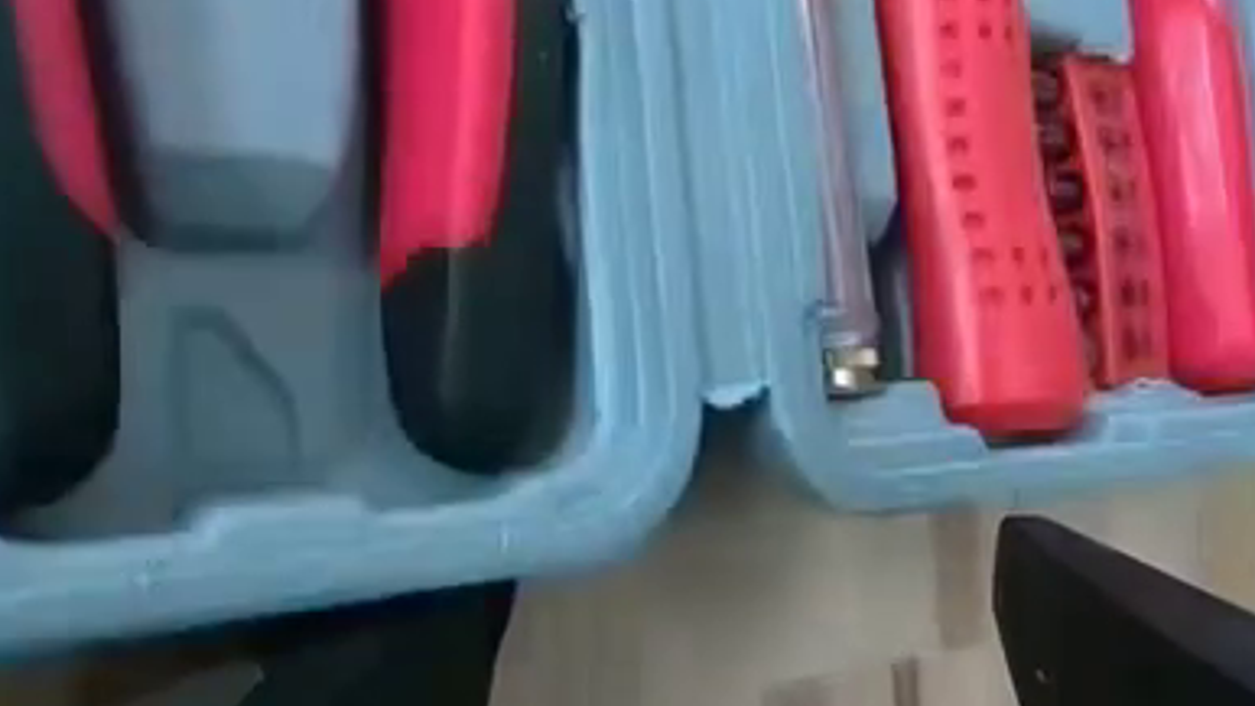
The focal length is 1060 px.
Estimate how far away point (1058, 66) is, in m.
0.138
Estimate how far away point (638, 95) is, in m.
0.095
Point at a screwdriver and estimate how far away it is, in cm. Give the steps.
Location: (1185, 37)
Opposite edges: (1135, 93), (1242, 78)
Span in pixels = sqrt((1242 - 1135)^2 + (93 - 78)^2) = 108 px
Actual span: about 1.5 cm
Depth = focal length * actual span / span in pixels = 1060 * 1.5 / 108 = 14.7 cm
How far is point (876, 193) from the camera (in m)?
0.119
